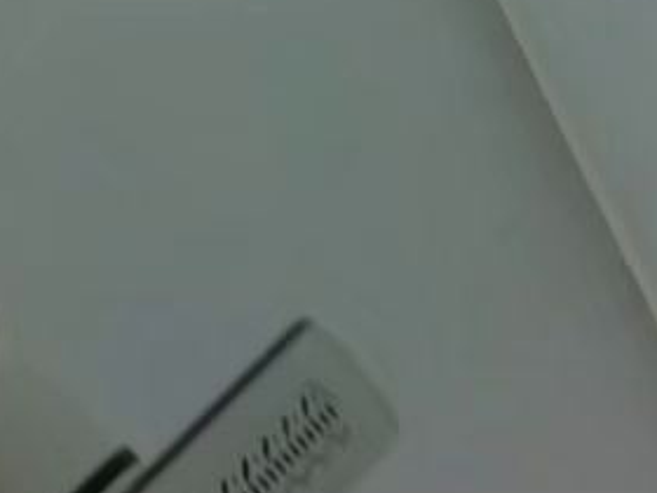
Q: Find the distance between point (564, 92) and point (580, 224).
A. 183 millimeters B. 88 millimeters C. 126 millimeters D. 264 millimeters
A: B
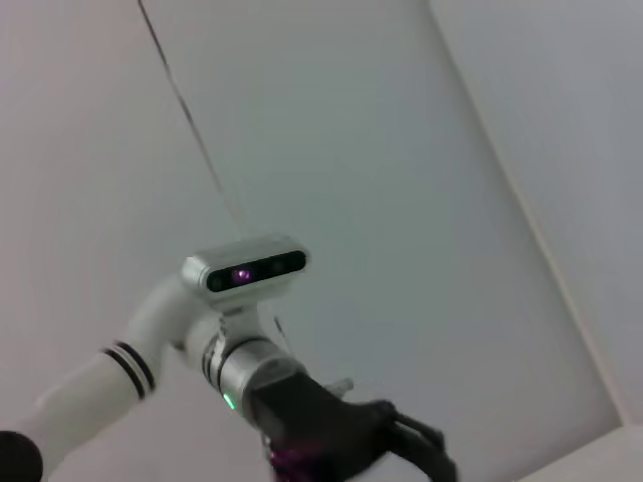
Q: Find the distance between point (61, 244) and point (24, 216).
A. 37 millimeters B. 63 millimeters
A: B
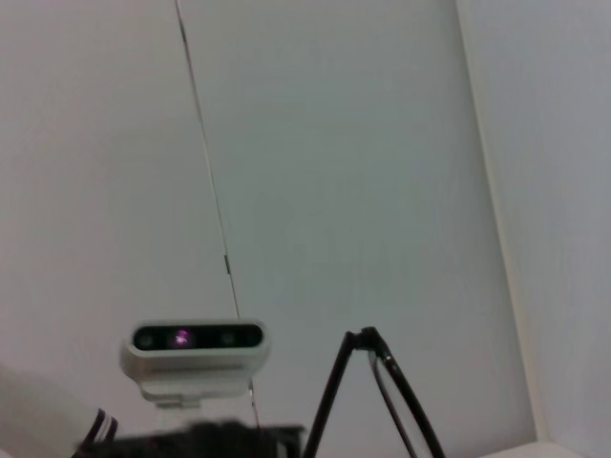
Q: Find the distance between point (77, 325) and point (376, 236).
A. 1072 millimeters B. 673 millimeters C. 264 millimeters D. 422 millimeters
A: D
